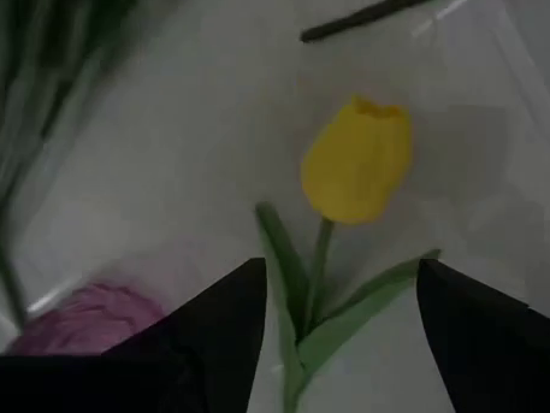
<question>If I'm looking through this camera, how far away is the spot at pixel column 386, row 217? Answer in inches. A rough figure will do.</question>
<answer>7 in.</answer>
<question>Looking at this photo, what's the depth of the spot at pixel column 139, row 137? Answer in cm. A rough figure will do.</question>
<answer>18 cm.</answer>
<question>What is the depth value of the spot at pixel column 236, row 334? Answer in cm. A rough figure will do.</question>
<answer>7 cm.</answer>
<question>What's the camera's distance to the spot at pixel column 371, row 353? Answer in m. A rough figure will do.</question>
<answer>0.19 m.</answer>
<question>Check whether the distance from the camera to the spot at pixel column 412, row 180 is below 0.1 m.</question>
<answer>No.</answer>
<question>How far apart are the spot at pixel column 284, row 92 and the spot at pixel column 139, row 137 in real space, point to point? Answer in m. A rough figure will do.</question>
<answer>0.07 m.</answer>
